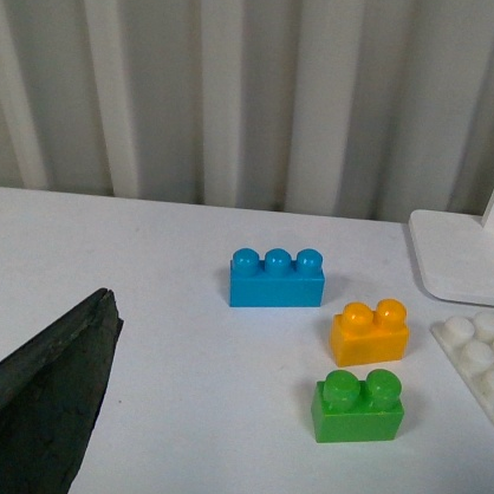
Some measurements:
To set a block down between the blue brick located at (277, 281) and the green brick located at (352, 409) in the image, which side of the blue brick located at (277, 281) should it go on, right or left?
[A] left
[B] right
B
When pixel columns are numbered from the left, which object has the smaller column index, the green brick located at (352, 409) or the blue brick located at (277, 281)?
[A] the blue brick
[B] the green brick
A
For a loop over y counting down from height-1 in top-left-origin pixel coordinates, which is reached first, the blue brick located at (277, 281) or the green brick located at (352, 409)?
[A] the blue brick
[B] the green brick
B
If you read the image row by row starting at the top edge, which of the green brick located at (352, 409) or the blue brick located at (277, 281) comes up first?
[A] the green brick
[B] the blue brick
B
